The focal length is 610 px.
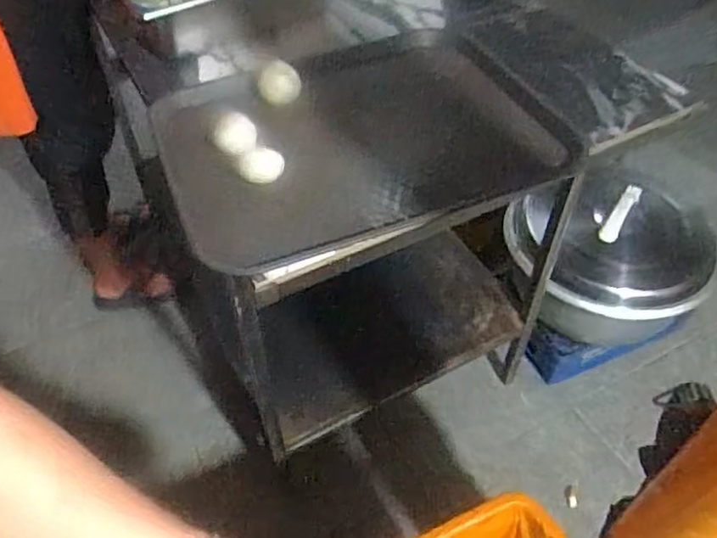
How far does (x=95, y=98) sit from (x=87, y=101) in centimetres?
2.7

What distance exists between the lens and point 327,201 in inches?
34.78

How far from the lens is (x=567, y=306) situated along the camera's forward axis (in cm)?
134.2

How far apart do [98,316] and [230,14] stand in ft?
3.692

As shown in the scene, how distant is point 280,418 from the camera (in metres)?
1.179

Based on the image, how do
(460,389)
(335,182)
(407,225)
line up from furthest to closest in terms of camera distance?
(460,389) > (335,182) > (407,225)

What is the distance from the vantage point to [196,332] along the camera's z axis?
1685mm

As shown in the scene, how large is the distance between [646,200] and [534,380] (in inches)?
19.08

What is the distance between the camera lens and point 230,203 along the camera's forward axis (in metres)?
0.815

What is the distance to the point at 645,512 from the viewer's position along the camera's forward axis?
1.898ft

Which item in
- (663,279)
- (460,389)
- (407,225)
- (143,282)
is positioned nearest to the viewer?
(407,225)

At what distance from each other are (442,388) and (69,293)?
1.130 metres

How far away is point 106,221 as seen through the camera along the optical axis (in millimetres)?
1751

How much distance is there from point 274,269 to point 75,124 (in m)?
1.167

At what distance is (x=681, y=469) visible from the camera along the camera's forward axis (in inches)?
20.68

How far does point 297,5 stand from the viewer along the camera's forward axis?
92.5 centimetres

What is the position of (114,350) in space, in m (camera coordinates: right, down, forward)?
(-0.714, 0.237, 1.735)

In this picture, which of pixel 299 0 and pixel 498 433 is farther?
pixel 498 433

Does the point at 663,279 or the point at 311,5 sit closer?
the point at 311,5

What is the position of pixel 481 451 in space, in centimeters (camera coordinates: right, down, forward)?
(27.7, 41.3, 140.7)

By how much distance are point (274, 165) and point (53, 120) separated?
109.6 cm

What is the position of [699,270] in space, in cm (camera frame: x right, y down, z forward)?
(71.1, 0.3, 133.0)

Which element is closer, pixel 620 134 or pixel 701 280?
pixel 620 134
